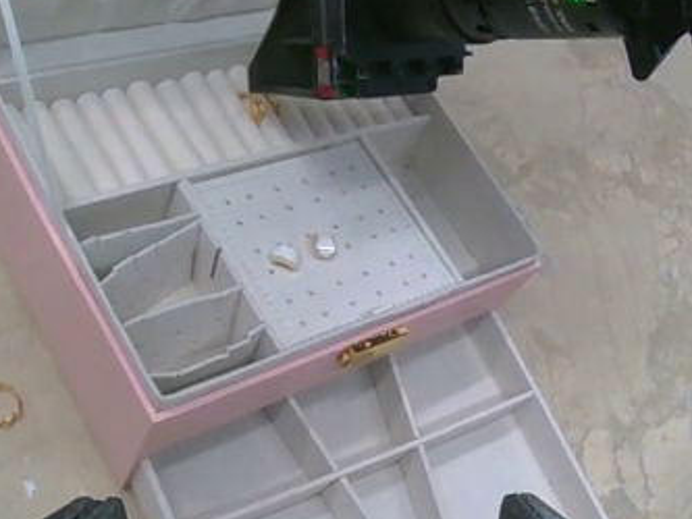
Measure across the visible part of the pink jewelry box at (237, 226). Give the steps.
Actual size ≈ 24.0 cm
Endpoints: (37, 326), (449, 121)
Apparent size = √((449 − 37)² + (326 − 121)²) = 460 px
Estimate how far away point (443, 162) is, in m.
0.493
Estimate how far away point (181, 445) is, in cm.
41.7
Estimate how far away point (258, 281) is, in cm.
39.6
